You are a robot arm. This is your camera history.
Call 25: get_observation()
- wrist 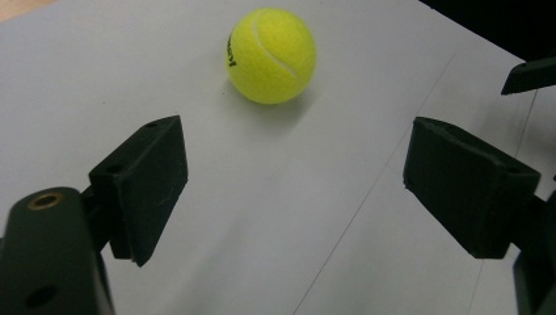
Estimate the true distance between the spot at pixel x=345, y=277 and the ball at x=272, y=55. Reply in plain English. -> distance from the spot at pixel x=345, y=277 to the ball at x=272, y=55 is roughly 14.8 cm
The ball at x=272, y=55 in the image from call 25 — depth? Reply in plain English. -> The ball at x=272, y=55 in the image from call 25 sits 18.1 cm from the camera.
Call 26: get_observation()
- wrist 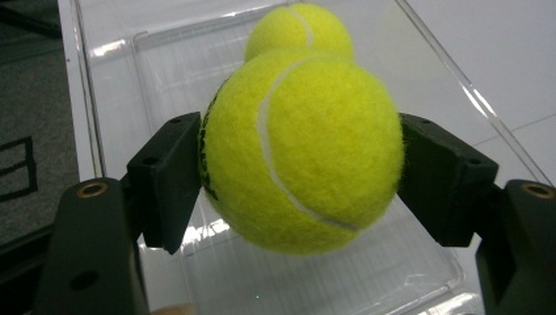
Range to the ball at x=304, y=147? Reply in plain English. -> The ball at x=304, y=147 lies at roughly 7.7 cm from the camera.
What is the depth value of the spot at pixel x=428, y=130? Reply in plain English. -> Relative to the camera, the spot at pixel x=428, y=130 sits at a depth of 9.3 cm.
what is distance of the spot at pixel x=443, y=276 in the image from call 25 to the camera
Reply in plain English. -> The spot at pixel x=443, y=276 in the image from call 25 lies at roughly 19.2 cm from the camera.
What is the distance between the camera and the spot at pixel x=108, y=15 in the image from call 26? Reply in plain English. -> The camera sees the spot at pixel x=108, y=15 in the image from call 26 at a depth of 23.8 cm.
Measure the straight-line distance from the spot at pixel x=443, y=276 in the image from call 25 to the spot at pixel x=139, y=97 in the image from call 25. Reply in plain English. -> In the real scene, the spot at pixel x=443, y=276 in the image from call 25 and the spot at pixel x=139, y=97 in the image from call 25 are separated by 25.0 cm, point to point.
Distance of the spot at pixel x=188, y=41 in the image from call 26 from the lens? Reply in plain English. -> The spot at pixel x=188, y=41 in the image from call 26 appears at a camera distance of 22.8 cm.
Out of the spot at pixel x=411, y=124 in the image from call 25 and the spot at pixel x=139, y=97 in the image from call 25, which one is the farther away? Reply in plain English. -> Seen from the camera, of the spot at pixel x=411, y=124 in the image from call 25 and the spot at pixel x=139, y=97 in the image from call 25 the further one is the spot at pixel x=411, y=124 in the image from call 25.
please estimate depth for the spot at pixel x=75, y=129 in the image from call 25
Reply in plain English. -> Relative to the camera, the spot at pixel x=75, y=129 in the image from call 25 sits at a depth of 18.9 cm.
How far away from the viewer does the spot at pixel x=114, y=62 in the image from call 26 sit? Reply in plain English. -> The distance from the camera to the spot at pixel x=114, y=62 in the image from call 26 comes out to 21.8 cm.
